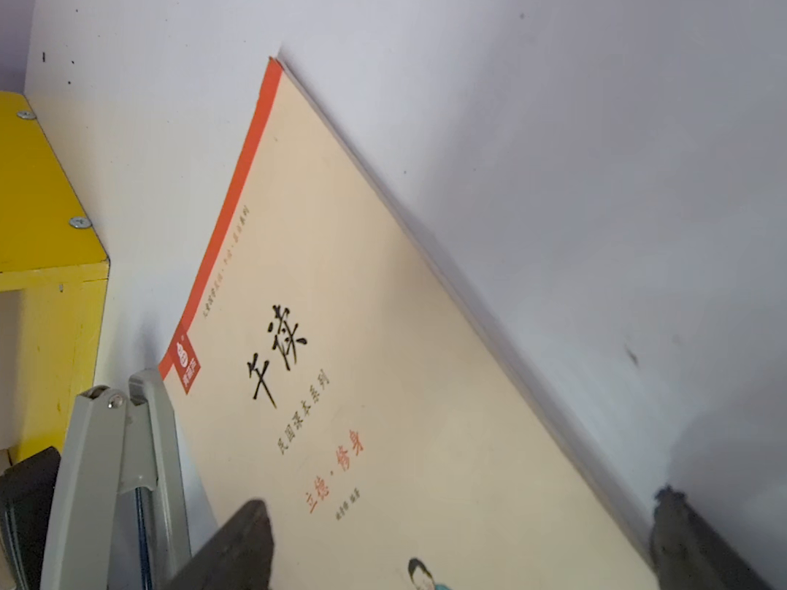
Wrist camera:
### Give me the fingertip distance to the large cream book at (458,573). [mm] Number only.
38

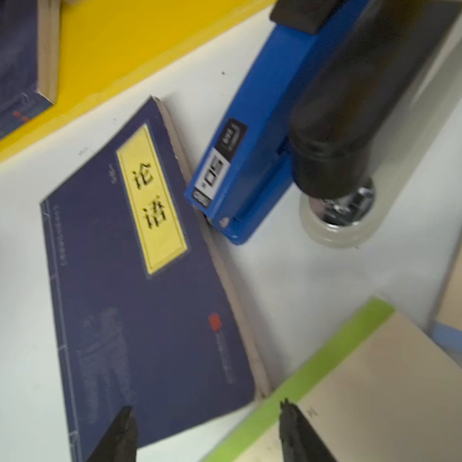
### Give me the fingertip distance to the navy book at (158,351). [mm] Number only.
80

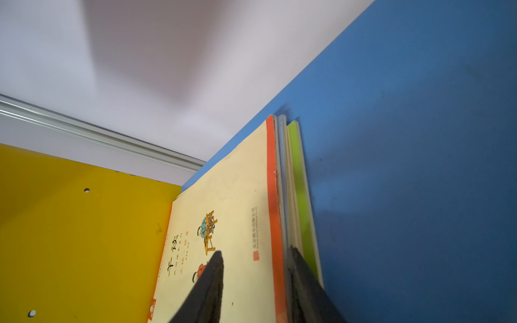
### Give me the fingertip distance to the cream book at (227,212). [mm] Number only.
70

